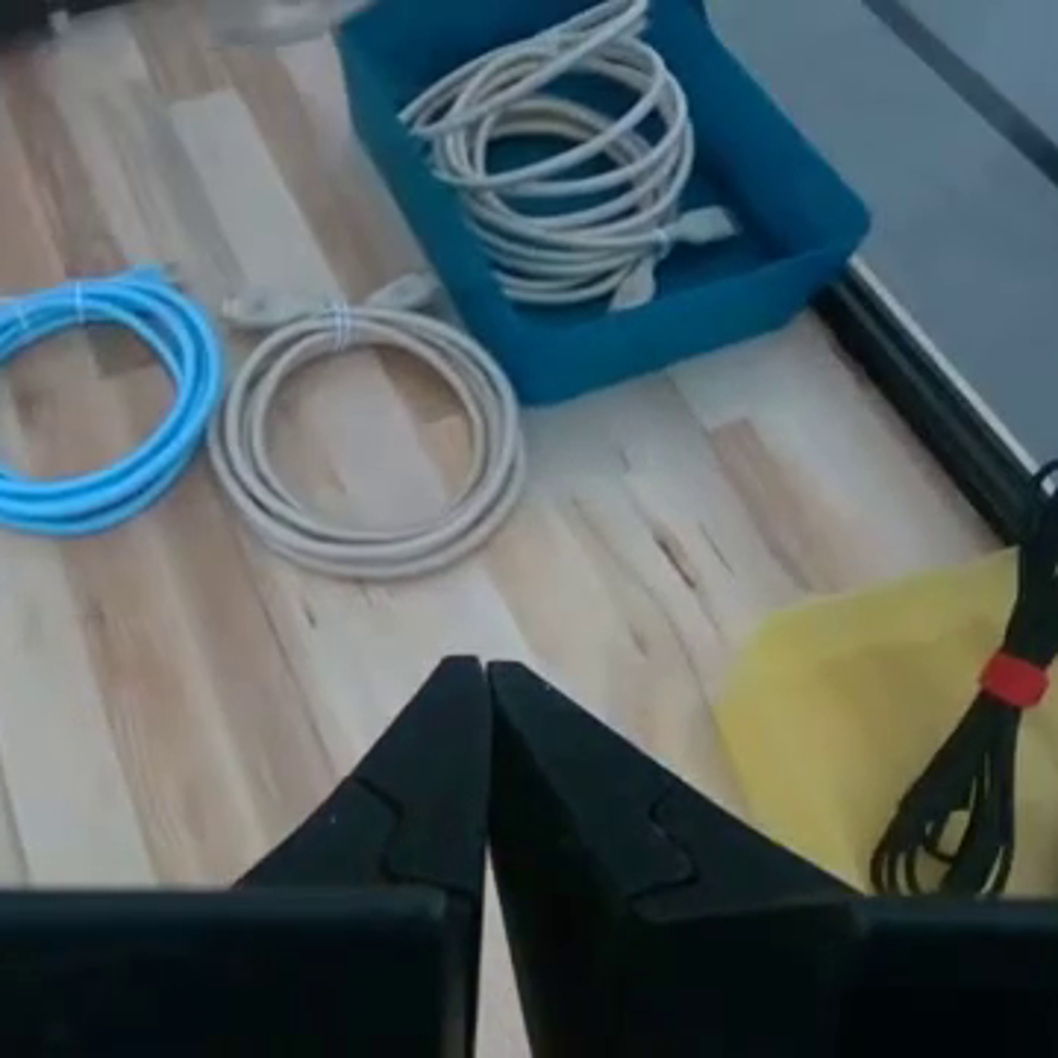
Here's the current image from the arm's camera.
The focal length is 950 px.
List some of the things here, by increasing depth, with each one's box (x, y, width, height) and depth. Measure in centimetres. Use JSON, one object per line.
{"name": "teal plastic bin", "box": [338, 0, 532, 403], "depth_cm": 48.3}
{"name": "coiled beige cable", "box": [209, 276, 314, 303], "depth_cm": 48.5}
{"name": "coiled beige cable", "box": [400, 0, 335, 309], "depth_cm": 48.8}

